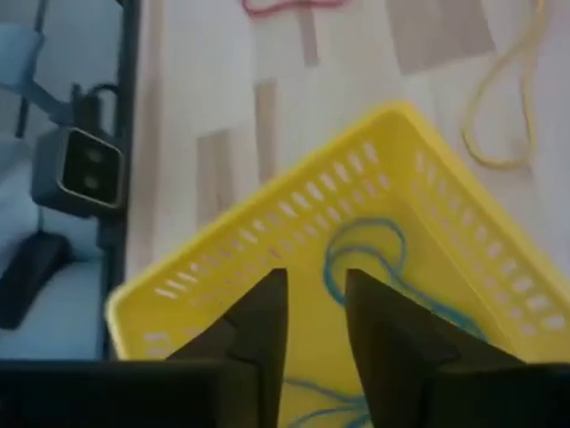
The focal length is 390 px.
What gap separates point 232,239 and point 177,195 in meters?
0.09

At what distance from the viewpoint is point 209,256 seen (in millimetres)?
174

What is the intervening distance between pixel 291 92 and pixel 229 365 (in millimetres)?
215

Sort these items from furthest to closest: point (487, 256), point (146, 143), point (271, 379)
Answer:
point (146, 143)
point (487, 256)
point (271, 379)

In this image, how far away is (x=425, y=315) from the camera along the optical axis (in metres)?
0.08

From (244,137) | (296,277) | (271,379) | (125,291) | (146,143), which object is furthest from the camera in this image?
(146,143)

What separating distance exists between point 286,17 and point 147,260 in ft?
0.59

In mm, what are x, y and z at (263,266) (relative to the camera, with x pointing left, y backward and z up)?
(11, -198, -27)

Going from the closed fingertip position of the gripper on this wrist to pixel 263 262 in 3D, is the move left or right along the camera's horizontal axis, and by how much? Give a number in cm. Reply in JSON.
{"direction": "left", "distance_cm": 2.1}

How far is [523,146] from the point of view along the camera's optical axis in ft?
0.58

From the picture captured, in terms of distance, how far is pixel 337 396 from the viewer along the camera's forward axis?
0.17 m

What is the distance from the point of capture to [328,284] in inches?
7.42

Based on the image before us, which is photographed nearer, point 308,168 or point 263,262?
point 308,168

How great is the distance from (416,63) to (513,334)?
14.2cm

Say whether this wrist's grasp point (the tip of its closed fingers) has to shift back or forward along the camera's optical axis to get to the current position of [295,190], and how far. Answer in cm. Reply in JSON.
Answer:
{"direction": "forward", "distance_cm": 5.3}

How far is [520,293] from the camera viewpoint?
0.430 feet

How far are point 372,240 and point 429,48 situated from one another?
0.11 meters

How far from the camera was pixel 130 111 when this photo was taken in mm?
285

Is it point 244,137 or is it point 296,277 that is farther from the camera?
point 244,137

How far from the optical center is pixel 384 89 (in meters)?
0.21

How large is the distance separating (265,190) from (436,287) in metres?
0.09

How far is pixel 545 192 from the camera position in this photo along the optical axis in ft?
0.55

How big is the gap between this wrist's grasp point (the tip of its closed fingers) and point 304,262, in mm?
86

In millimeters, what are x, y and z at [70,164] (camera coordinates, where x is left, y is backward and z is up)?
(125, -221, 29)

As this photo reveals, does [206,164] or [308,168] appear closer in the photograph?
[308,168]

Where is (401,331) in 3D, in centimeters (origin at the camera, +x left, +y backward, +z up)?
(-2.1, -6.9, -2.1)

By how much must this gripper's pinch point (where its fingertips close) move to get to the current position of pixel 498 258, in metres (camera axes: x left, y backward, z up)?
(-0.065, -0.025, 0.004)
